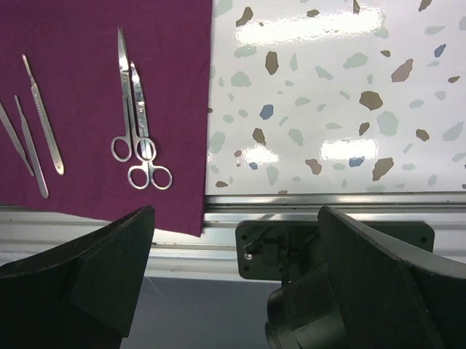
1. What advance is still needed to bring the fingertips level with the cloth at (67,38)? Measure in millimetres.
218
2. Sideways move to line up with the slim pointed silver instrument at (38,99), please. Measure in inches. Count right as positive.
-8.9
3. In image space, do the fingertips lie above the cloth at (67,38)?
no
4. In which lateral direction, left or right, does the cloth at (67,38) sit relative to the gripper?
left
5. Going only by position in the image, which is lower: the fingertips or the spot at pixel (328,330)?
the spot at pixel (328,330)
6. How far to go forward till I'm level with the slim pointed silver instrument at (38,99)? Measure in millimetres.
191
